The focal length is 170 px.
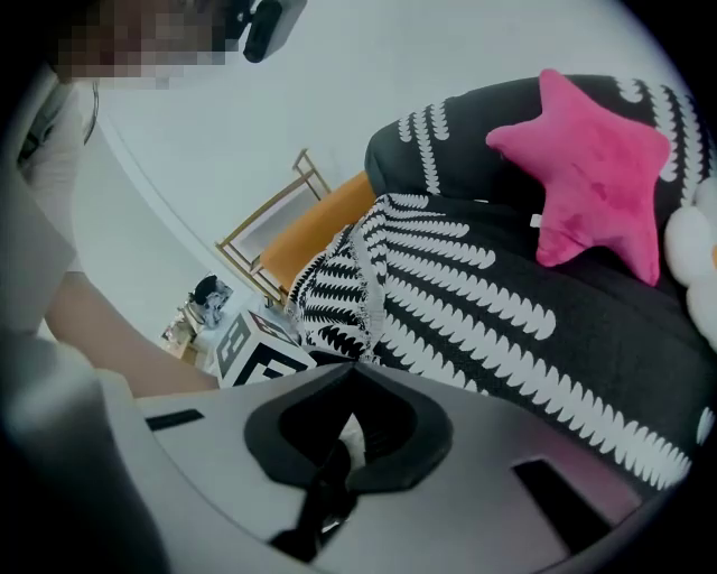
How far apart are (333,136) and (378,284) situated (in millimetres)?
892

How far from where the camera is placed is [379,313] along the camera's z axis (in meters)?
0.271

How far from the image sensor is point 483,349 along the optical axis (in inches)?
6.45

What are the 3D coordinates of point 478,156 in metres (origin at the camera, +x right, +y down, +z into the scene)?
(0.292, -0.298, 0.297)

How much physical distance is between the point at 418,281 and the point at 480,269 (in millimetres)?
103

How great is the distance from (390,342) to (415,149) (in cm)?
53.9

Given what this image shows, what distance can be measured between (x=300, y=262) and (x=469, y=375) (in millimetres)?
545

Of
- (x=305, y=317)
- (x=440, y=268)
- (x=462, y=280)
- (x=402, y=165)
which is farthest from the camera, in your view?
(x=402, y=165)

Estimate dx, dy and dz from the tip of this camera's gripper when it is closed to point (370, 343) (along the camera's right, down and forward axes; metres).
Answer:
(0.029, 0.041, 0.143)

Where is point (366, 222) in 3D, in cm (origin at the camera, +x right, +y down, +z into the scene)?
(3.2, -17.2, 47.7)

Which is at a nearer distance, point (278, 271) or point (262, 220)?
point (278, 271)

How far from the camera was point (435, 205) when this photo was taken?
1.465ft

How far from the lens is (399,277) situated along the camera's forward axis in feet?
1.045

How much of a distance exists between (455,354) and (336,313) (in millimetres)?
223

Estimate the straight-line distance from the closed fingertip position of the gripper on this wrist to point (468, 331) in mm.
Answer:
169

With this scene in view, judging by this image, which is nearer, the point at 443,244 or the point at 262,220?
the point at 443,244

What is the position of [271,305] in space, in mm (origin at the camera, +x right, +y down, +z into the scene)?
(-494, 139, 938)

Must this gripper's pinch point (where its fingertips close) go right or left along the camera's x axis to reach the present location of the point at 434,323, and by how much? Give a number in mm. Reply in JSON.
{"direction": "right", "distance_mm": 116}

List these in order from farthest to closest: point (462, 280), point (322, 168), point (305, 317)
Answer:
1. point (322, 168)
2. point (305, 317)
3. point (462, 280)

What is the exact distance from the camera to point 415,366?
199mm

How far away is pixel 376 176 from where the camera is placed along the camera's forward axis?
0.574 metres

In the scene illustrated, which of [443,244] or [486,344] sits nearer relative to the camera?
[486,344]

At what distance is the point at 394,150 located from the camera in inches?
18.99

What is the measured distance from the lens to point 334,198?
1.856 feet

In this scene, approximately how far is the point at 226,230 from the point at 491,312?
132.3 centimetres

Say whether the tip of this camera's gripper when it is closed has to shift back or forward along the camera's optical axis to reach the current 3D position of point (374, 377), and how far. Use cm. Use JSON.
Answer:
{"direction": "back", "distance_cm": 2.7}

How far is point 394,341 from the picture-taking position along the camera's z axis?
0.238 metres
